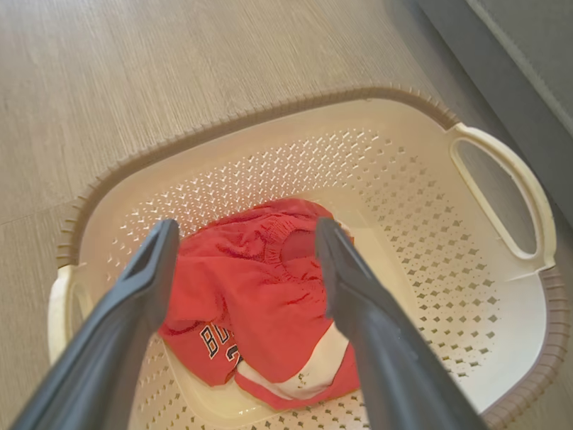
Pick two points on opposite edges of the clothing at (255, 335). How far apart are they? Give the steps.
True span ≈ 17.0 cm
Endpoints: (235, 214), (266, 402)
Span in the image = sqrt((266 - 235)^2 + (402 - 214)^2) = 191 px
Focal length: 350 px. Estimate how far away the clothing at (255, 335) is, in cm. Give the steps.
Distance from the camera = focal length * true span / span in the image = 350 * 17.0 / 191 = 31.2 cm
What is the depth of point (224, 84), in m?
0.46
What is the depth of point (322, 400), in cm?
29.8
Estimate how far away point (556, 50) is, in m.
0.30
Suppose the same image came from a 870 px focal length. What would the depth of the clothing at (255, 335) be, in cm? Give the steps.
Distance from the camera = focal length * true span / span in the image = 870 * 17.0 / 191 = 77.4 cm
